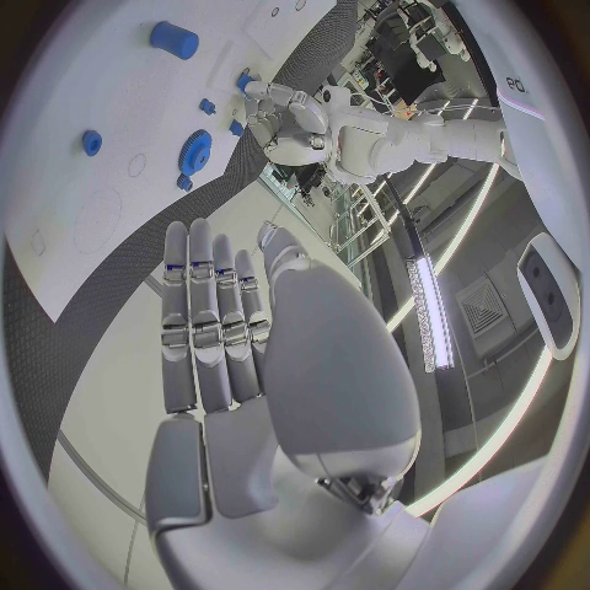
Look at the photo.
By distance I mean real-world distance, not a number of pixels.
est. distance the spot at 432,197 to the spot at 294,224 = 351 centimetres
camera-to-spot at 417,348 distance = 200 centimetres
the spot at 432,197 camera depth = 255 centimetres
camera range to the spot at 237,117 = 23 centimetres
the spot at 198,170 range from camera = 21 centimetres
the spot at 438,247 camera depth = 234 centimetres
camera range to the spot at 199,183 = 28 centimetres
